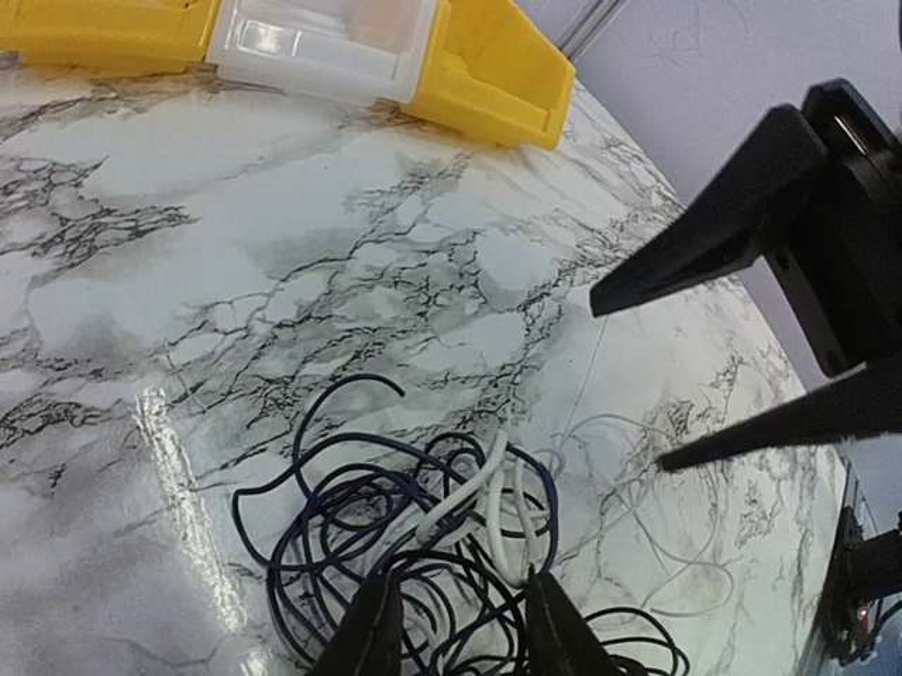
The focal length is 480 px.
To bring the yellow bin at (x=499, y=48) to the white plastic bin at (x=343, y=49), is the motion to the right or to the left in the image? left
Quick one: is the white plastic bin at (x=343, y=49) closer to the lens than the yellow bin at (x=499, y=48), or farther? closer
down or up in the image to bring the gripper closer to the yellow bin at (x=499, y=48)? up
